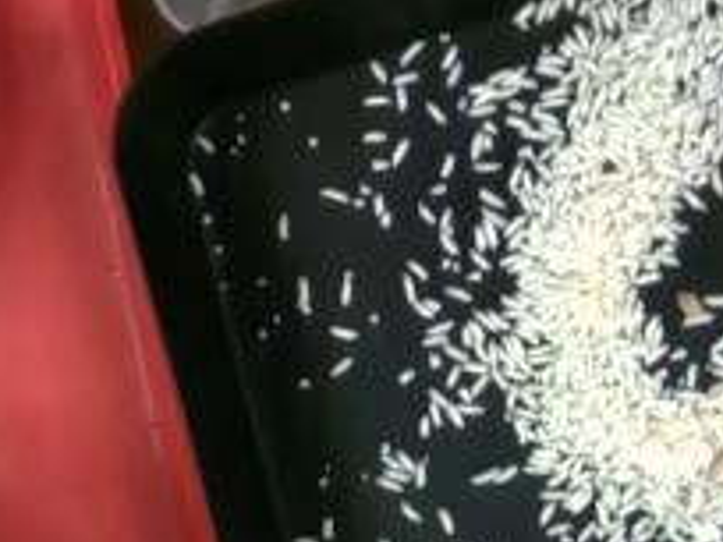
viewer distance to the point at (391, 465) (millimeters) = 299
viewer distance to the point at (58, 97) (millimeters) = 306
viewer distance to the point at (607, 33) (millimeters) = 299
viewer distance to the point at (299, 69) (millimeters) = 296
